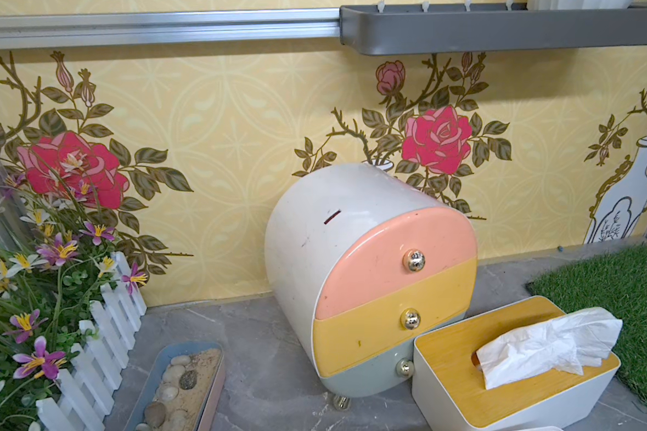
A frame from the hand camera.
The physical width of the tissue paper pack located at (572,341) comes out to 5.5 cm.
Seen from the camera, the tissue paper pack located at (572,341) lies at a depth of 37.7 cm.
